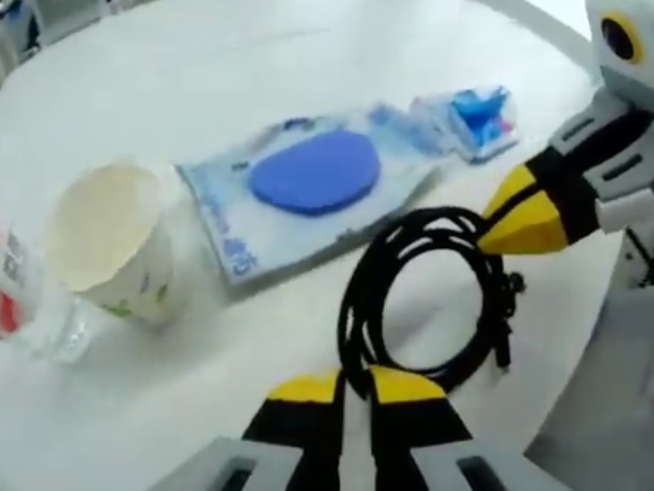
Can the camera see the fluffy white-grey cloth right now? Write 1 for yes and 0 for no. 0
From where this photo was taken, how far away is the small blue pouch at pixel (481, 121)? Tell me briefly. Maybe 29.3 cm.
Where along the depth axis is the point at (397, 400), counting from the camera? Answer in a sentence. The point at (397, 400) sits about 7.9 cm away.
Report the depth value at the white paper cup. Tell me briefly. Looks like 10.6 cm.
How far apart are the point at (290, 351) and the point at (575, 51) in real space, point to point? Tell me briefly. roughly 247.8 cm
